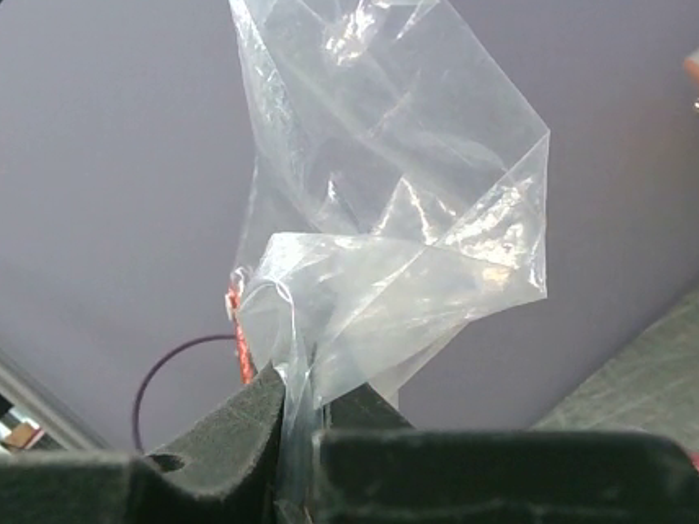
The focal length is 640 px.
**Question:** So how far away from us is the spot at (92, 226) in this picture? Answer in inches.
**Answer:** 32.5in

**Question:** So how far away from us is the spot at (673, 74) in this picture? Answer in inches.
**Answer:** 31.0in

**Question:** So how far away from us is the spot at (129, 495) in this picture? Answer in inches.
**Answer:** 1.3in

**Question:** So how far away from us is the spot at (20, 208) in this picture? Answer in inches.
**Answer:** 32.5in

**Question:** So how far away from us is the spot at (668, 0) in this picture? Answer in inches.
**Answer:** 30.3in

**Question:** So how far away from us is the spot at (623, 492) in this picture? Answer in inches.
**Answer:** 1.3in

